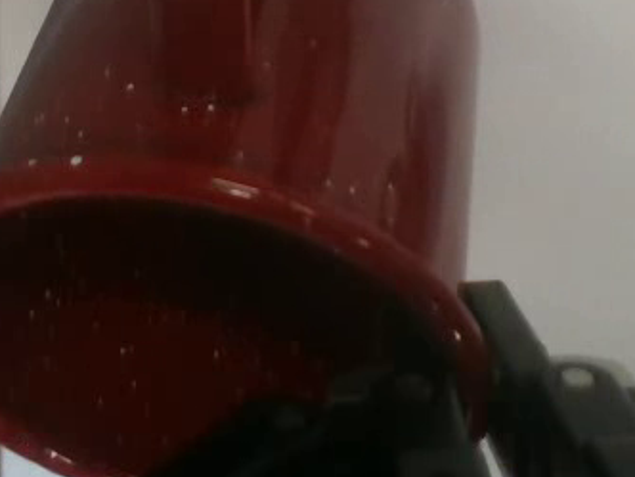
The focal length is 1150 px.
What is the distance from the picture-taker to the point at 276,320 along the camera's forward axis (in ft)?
0.731

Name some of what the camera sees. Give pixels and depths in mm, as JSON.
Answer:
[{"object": "red mug", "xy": [243, 121], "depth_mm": 142}]

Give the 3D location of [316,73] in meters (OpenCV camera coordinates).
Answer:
(0.000, -0.022, 0.156)

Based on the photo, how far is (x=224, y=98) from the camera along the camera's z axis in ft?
0.473

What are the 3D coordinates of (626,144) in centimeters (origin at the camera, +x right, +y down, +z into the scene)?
(9.5, -2.9, 36.4)

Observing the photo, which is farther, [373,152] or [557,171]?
[557,171]

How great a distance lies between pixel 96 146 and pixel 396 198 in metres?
0.040

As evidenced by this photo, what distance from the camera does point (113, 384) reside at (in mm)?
213

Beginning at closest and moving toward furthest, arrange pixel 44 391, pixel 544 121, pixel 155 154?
1. pixel 155 154
2. pixel 44 391
3. pixel 544 121

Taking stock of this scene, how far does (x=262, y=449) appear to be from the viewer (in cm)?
13.3

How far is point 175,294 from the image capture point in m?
0.224

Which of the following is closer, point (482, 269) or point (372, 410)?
point (372, 410)

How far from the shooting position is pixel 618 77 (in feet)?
1.160

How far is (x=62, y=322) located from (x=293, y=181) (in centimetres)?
8.7

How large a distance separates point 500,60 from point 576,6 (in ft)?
0.096

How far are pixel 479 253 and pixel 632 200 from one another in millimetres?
56

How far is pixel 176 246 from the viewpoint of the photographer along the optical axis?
0.225 metres

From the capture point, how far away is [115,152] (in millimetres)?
137
